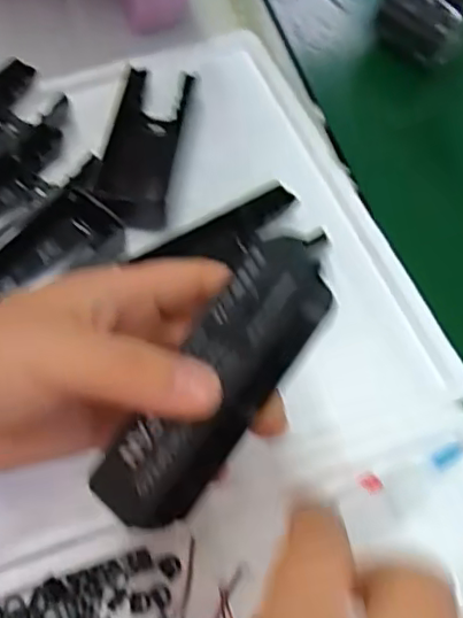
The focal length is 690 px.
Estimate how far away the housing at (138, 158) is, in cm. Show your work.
Opposite edges: (185, 74), (153, 231)
True size ≈ 9.3 cm
Apparent size = √((185 - 153)² + (231 - 74)²) = 160 px
Depth = focal length × true size / apparent size = 690 × 9.3 / 160 = 40.1 cm
